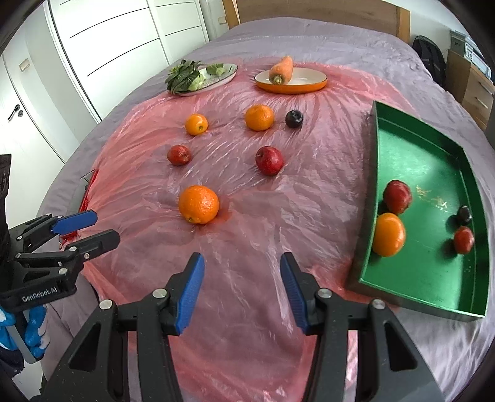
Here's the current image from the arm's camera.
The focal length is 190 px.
the apple at [269, 156]_width - 3.4 centimeters.
the apple at [269, 156] distance from viewpoint - 20.8 centimeters.
line length the apple at [269, 156] to the pink plastic sheet at [243, 348] - 19.2 centimeters.
the small dark round fruit at [294, 117] distance from lens - 24.2 centimeters.
